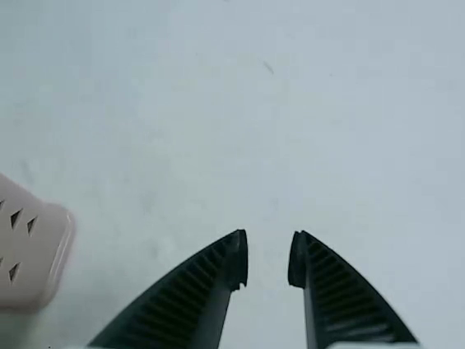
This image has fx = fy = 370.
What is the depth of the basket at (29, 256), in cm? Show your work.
True size ≈ 7.1 cm
Opposite edges: (37, 198), (37, 309)
Size in pixels = 309 - 198 = 111 px
Depth = focal length × true size / size in pixels = 370 × 7.1 / 111 = 23.7 cm
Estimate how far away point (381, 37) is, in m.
0.345
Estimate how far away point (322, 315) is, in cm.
9.5
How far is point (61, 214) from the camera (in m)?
0.257
